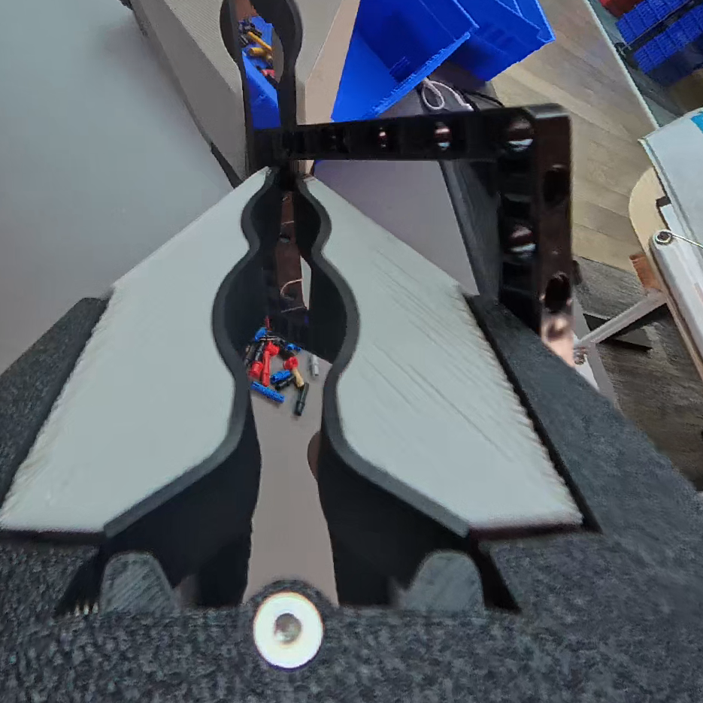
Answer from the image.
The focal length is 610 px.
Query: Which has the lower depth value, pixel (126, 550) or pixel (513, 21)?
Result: pixel (126, 550)
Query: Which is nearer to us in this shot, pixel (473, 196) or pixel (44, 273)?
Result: pixel (44, 273)
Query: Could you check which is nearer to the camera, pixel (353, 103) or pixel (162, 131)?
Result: pixel (162, 131)
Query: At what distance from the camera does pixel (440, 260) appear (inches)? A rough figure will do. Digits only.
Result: 22
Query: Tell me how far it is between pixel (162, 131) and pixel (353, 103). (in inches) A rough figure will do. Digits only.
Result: 9
